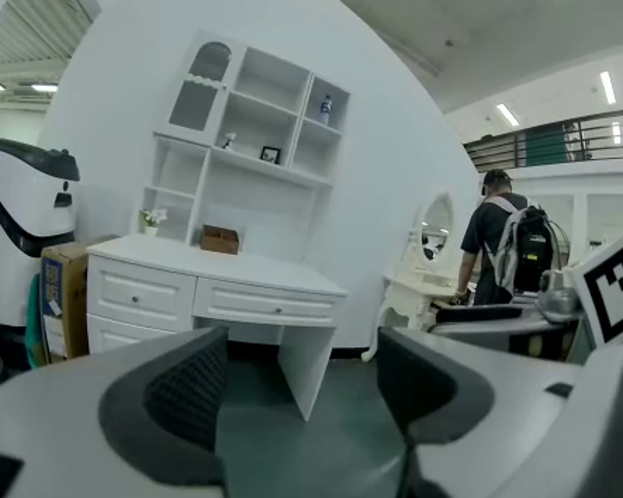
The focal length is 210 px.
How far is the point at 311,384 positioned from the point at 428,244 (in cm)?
156.8

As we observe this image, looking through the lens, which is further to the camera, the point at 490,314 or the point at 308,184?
the point at 308,184

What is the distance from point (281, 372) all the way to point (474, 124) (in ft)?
18.929

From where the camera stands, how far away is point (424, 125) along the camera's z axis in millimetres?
1644

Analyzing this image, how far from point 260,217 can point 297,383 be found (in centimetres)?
102.3

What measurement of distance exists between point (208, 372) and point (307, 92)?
4.334 feet

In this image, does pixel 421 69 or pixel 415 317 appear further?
pixel 421 69

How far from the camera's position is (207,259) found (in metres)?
0.830

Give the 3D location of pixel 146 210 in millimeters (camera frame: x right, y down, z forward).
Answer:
(-835, -182, 895)

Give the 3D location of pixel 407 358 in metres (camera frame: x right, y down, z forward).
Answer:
(0.035, 0.040, 0.071)

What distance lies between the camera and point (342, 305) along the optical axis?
904 mm

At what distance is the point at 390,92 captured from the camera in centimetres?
145.7

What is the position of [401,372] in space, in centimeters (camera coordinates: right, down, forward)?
(3.4, 4.7, 7.3)

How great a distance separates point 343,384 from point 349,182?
141.8cm

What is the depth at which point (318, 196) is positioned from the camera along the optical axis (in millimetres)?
1334

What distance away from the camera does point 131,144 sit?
3.083 ft

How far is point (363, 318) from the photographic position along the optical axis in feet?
5.613

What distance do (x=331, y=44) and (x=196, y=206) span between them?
156.9 centimetres

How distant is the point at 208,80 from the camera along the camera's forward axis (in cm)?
79.0

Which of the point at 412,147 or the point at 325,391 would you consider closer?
the point at 325,391

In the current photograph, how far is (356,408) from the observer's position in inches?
44.61

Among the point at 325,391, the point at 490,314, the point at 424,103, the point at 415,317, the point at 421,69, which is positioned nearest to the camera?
the point at 490,314

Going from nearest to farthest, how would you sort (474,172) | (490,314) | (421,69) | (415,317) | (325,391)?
(490,314) → (325,391) → (415,317) → (474,172) → (421,69)
